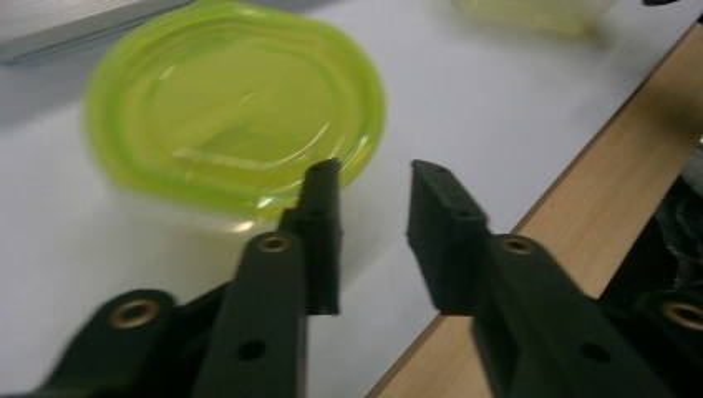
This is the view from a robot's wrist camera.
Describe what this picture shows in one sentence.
A black two-fingered gripper is held over a pale tabletop with a wooden edge, near a container with a yellow-green lid.
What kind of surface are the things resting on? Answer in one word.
Table
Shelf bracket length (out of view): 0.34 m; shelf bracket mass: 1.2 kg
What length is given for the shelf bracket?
0.34 m
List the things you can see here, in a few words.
Green-lidded container, black gripper fingers, pale tabletop, wooden edge
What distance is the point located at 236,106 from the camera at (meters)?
Approximately 0.153 m
